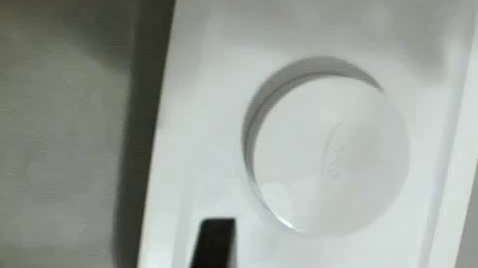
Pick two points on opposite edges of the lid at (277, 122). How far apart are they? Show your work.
Real span ≈ 10.8 cm
Opposite edges: (156, 96), (476, 165)
Span in pixels = √((476 - 156)² + (165 - 96)²) = 327 px
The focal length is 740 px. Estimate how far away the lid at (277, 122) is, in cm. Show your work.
Distance = focal length × real span / span in pixels = 740 × 10.8 / 327 = 24.4 cm
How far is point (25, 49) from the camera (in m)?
0.239
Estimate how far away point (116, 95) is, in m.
0.246
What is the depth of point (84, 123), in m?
0.246
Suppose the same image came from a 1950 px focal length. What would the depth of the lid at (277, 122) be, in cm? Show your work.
Distance = focal length × real span / span in pixels = 1950 × 10.8 / 327 = 64.4 cm
